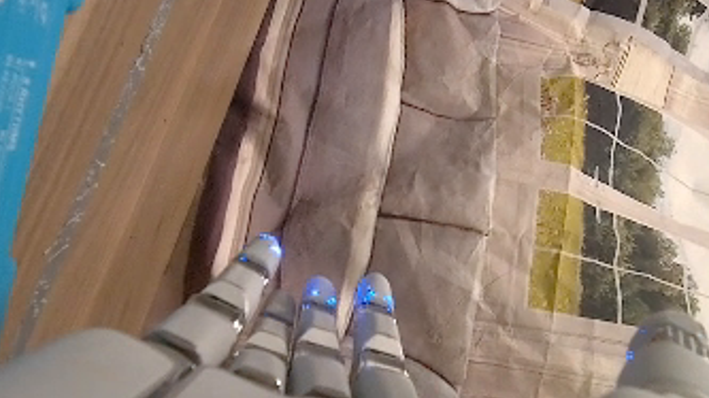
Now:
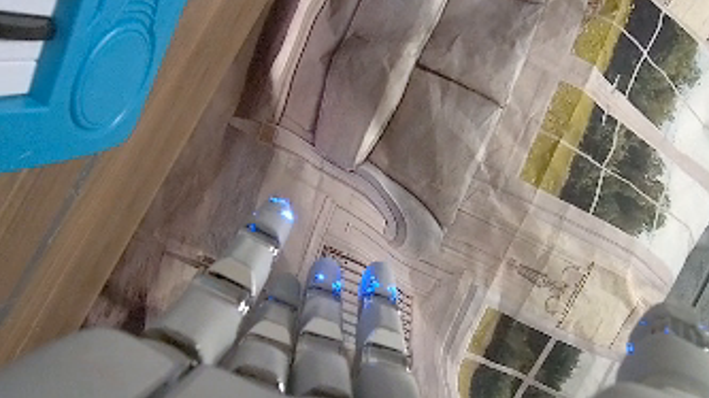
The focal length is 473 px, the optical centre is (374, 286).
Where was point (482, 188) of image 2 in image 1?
[489, 329]
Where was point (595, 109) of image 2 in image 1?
[585, 209]
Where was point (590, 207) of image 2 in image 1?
[617, 316]
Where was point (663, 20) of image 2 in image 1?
[620, 101]
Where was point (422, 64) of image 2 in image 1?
[385, 212]
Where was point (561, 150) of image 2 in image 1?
[564, 262]
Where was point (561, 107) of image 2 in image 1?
[550, 216]
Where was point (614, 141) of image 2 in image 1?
[616, 236]
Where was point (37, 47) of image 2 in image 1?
out of view
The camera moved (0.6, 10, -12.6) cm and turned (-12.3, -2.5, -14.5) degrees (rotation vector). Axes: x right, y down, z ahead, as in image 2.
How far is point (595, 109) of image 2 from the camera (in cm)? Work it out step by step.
Same point in image 1: (585, 209)
Lens distortion: small, but non-square pixels can throw off triangulation
Depth ≈ 72.1 cm
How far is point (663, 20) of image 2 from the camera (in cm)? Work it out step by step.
Same point in image 1: (620, 101)
Lens distortion: small, but non-square pixels can throw off triangulation
Depth ≈ 76.2 cm
